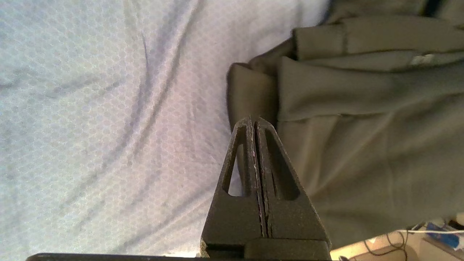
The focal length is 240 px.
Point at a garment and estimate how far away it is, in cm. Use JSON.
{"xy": [355, 88], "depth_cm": 26.9}
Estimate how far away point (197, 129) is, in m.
0.271
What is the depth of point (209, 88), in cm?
26.9
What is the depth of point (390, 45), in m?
0.293
